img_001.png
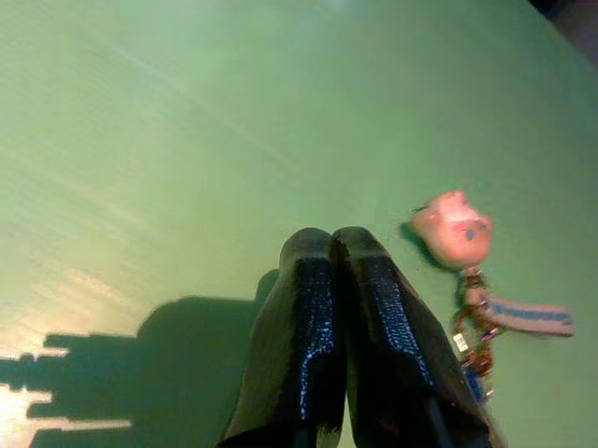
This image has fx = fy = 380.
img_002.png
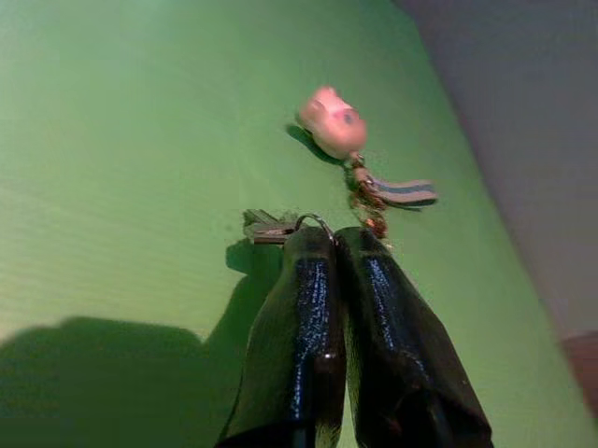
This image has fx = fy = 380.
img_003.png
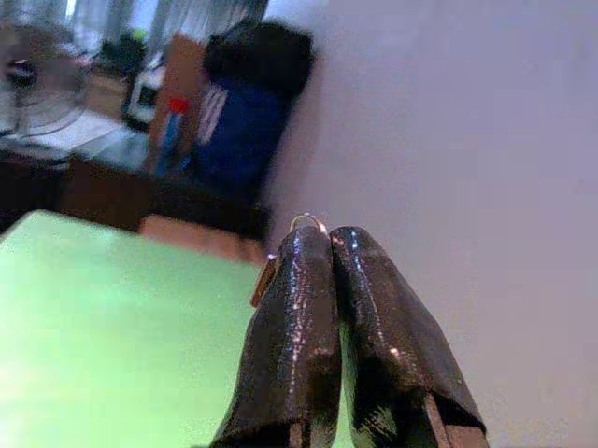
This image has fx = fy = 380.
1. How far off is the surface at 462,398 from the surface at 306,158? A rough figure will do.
~0.84 meters
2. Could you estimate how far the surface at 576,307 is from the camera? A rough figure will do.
~0.27 meters
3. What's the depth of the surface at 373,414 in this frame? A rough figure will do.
~0.06 meters
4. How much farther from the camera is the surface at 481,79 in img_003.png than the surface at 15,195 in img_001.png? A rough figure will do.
0.33 meters
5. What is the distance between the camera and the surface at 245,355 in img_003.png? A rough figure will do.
~0.06 meters
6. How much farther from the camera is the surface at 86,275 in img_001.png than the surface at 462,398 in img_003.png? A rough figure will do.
0.04 meters
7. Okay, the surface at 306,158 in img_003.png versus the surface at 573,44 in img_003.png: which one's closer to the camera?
the surface at 573,44 in img_003.png
